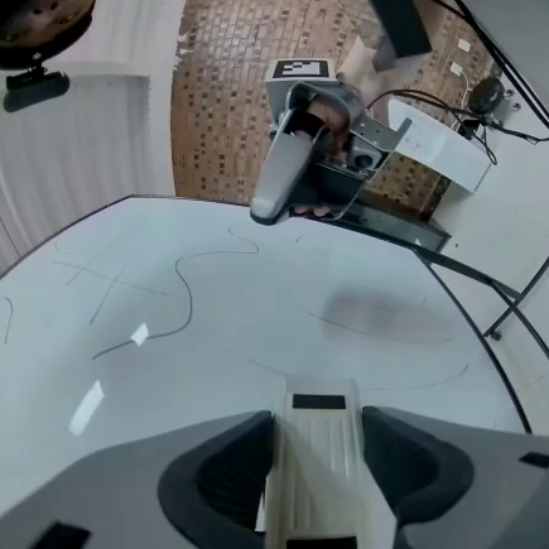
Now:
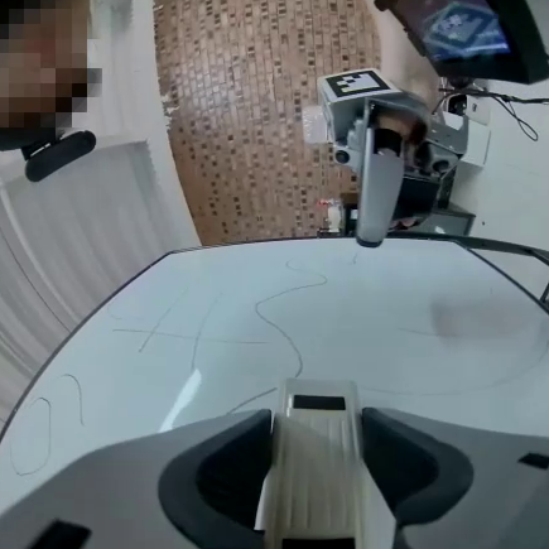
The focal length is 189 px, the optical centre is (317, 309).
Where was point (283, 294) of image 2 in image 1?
[208, 255]
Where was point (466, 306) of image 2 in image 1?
[388, 307]
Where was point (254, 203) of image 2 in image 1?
[239, 166]
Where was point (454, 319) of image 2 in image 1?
[368, 317]
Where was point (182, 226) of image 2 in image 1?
[160, 172]
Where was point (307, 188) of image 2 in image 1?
hidden
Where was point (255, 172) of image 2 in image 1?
[248, 134]
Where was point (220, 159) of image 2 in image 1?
[216, 113]
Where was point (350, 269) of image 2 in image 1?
[287, 246]
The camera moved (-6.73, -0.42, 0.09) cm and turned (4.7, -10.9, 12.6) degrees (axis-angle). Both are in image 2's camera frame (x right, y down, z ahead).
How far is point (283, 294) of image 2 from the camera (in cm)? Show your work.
Match in image 1: (208, 255)
Lens distortion: too large to triangulate
Depth ≈ 27.5 cm
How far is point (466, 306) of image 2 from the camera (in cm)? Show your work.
Match in image 1: (388, 307)
Lens distortion: too large to triangulate
Depth ≈ 22.9 cm
